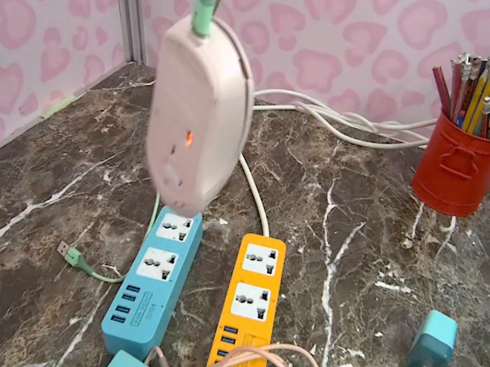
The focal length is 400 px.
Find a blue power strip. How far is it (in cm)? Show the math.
Location: (140, 314)
Endpoints: (128, 273), (180, 293)
Span in pixels = √((180 - 128)² + (293 - 273)²) = 56 px
Real span ≈ 5.4 cm
Distance = focal length · real span / span in pixels = 400 · 5.4 / 56 = 38.6 cm
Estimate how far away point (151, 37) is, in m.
0.83
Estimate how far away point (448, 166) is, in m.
0.51
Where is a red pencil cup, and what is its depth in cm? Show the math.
Location: (464, 160)
Endpoints: (443, 213), (475, 136)
Span in pixels = √((475 - 443)² + (213 - 136)²) = 83 px
Real span ≈ 11.1 cm
Distance = focal length · real span / span in pixels = 400 · 11.1 / 83 = 53.5 cm
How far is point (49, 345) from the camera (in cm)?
36.7
